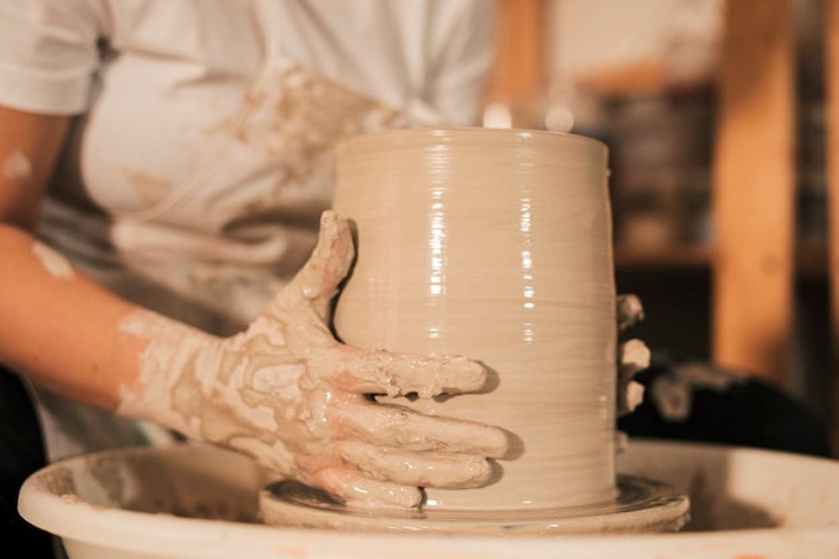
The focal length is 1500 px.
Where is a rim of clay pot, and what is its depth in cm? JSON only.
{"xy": [464, 134], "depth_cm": 83.8}
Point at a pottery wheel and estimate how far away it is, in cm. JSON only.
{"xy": [566, 519], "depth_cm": 80.4}
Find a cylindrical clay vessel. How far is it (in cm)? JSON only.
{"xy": [495, 292], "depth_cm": 82.8}
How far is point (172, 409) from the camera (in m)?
0.89
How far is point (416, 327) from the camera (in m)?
0.83
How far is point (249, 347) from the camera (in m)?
0.86
